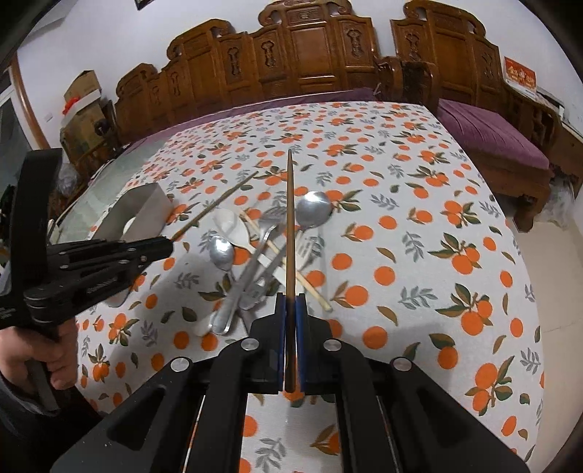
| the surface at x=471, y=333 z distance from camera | 5.5 inches |
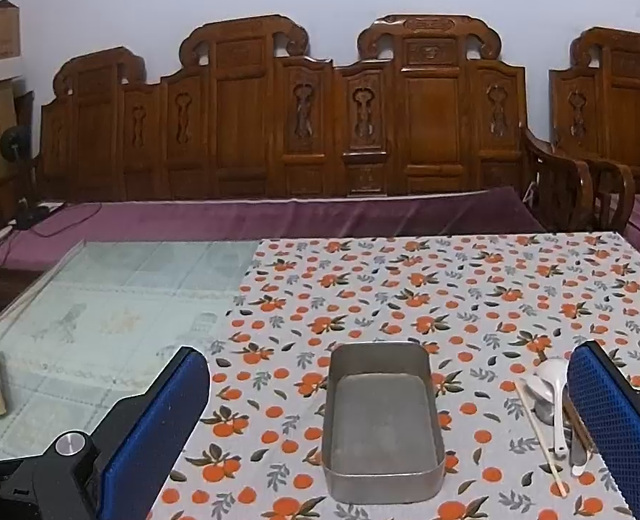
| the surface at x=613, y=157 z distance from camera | 54.7 inches |
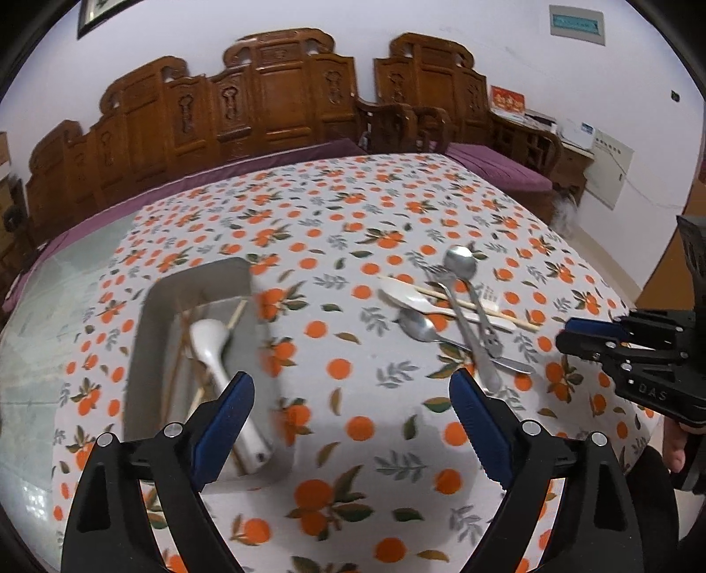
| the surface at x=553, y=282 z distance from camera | 12.1 inches |
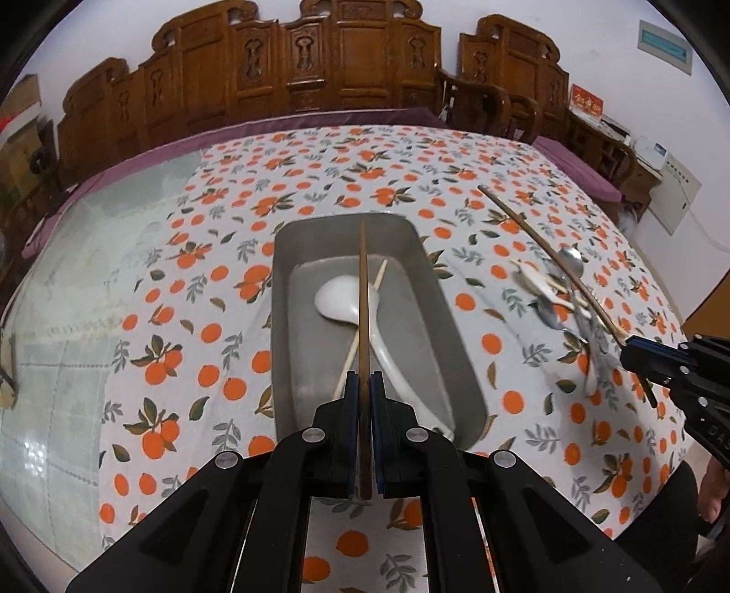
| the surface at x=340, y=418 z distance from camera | 3.5 inches |
